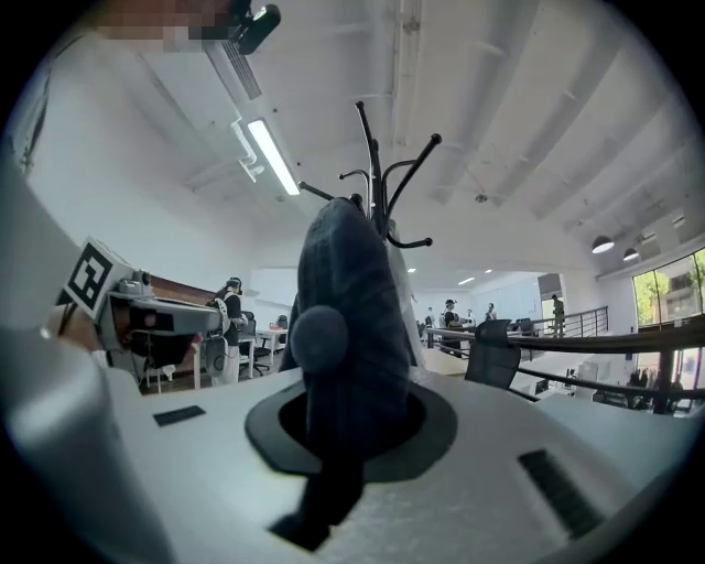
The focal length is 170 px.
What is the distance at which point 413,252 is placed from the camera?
3431mm

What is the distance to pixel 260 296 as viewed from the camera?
12.354 feet

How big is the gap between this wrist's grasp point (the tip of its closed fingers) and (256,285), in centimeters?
417.2

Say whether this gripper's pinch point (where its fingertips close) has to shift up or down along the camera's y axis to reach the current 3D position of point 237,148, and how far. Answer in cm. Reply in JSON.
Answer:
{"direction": "up", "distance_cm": 153.6}

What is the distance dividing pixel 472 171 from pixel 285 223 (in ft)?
13.23

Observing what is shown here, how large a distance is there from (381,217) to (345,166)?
8.932 ft

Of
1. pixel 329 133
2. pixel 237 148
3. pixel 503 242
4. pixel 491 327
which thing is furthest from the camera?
pixel 503 242

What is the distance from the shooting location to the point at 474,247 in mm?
3315

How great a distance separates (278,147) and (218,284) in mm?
2543

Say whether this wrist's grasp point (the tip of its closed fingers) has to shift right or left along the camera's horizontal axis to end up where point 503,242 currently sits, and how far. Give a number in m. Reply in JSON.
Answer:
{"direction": "right", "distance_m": 3.628}

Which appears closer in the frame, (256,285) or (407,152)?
(407,152)

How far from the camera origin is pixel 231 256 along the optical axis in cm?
290.3

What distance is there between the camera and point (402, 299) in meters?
0.40

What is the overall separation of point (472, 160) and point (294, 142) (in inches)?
112.23

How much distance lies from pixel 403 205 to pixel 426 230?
2.507 feet

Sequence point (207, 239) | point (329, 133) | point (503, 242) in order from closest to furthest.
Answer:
point (329, 133) < point (207, 239) < point (503, 242)

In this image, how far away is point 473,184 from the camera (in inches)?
100.14

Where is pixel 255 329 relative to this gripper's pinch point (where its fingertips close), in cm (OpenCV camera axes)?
(-214.4, 101.9, 313.3)

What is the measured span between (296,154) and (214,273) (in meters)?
2.50

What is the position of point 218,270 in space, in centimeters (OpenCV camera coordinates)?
(-251.1, -19.3, 259.4)

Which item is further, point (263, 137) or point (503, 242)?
point (503, 242)

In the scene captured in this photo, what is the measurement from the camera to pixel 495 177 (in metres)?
2.27

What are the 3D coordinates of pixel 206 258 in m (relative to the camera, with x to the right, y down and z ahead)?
(-2.564, -0.392, 2.329)

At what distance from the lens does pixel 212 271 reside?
8.044 feet

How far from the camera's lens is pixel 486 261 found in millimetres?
3238

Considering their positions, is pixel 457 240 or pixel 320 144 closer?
pixel 320 144

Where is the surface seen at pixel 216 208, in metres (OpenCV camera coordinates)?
(-2.528, -1.329, 2.408)
